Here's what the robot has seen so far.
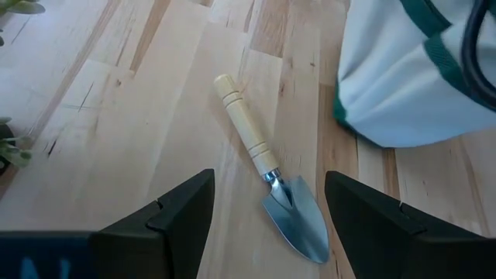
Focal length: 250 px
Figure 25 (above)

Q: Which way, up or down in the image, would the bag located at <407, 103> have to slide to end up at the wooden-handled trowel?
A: down
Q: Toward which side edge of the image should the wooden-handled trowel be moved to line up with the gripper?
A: left
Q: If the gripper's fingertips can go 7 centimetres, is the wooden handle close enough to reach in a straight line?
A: No
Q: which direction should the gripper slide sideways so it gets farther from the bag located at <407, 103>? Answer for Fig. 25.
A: left
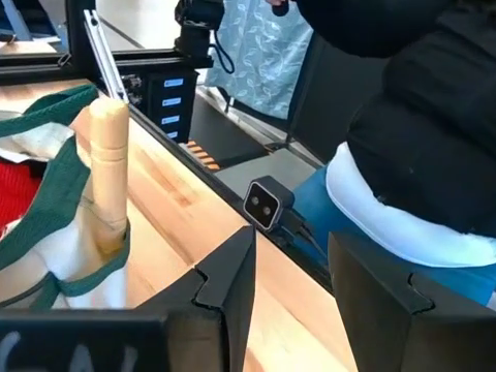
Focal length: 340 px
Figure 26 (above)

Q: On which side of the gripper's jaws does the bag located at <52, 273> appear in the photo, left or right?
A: left
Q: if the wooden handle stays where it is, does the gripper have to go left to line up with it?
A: Yes
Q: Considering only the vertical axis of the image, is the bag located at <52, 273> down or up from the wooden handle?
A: down
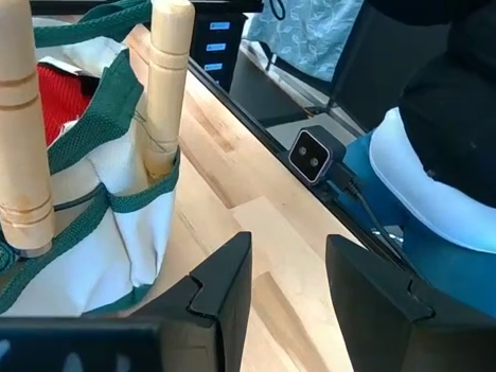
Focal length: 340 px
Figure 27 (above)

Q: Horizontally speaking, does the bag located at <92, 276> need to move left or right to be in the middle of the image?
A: right
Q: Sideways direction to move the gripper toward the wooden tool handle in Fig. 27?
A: left
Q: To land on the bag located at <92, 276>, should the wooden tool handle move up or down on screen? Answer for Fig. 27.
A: down
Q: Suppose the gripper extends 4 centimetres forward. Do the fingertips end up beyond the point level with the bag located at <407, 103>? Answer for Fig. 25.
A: No
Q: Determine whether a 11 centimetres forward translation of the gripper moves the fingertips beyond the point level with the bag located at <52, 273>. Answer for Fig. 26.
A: Yes
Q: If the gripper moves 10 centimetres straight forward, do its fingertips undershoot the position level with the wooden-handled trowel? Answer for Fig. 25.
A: No
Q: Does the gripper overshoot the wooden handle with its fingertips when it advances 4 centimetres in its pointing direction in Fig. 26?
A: No
